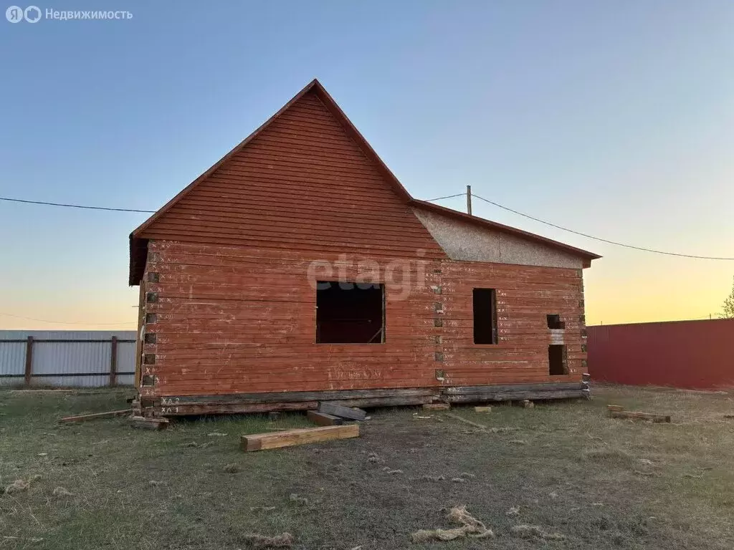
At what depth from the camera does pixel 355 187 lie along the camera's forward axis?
1315cm

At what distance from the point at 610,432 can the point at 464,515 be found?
616 cm

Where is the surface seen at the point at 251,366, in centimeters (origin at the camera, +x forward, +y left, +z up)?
(1174, 254, -200)

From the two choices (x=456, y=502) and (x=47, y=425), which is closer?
(x=456, y=502)

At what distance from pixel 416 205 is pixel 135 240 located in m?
6.65

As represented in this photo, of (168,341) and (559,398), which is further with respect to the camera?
(559,398)

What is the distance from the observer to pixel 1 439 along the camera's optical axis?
378 inches

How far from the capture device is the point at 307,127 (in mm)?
13000

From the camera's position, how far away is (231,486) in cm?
638

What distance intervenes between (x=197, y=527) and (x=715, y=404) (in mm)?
14614

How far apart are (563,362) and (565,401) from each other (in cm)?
110

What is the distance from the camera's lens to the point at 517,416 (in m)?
12.3

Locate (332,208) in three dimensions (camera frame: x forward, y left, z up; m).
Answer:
(12.84, 0.83, 1.61)

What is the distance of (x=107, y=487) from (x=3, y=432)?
564 cm

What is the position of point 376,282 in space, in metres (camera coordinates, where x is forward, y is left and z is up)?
(13.05, -0.24, -0.18)

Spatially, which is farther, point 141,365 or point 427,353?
point 427,353

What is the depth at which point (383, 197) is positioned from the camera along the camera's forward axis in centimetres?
1341

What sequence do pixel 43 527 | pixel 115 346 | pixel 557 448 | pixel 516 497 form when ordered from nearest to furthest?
1. pixel 43 527
2. pixel 516 497
3. pixel 557 448
4. pixel 115 346

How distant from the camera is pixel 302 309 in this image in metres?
12.3

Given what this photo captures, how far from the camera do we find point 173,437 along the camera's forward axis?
9867mm

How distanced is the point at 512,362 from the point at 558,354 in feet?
10.6

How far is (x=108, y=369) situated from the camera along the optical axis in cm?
2234

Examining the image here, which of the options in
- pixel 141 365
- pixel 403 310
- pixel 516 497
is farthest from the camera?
pixel 403 310
